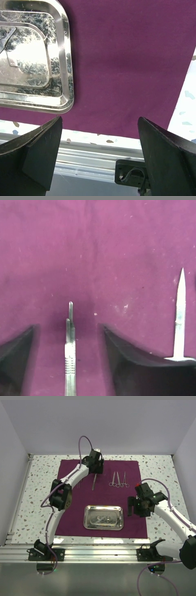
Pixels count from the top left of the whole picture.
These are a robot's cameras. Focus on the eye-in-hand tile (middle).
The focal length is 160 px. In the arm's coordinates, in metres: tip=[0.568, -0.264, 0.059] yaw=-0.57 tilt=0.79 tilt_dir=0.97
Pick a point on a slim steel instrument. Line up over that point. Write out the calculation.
Slim steel instrument: at (70, 355)
Spot straight below the gripper: (69, 319)
Error right in the picture: about 0.002 m
Error up in the picture: about -0.042 m
Picture right, in the arm's axes = (cos(yaw), sin(yaw)) = (cos(-0.57), sin(-0.57)) = (0.842, -0.540)
Picture up, in the arm's axes = (-sin(yaw), cos(yaw)) = (0.540, 0.842)
Move = error right * picture right + error up * picture up = 0.002 * (0.842, -0.540) + (-0.042) * (0.540, 0.842) = (-0.021, -0.036) m
New position = tip + move = (0.568, -0.264) + (-0.021, -0.036) = (0.547, -0.300) m
Distance to move = sqrt((-0.021)^2 + (-0.036)^2) = 0.042 m
Lined up before moving (within 0.02 m)? 0.042 >= 0.02, so no
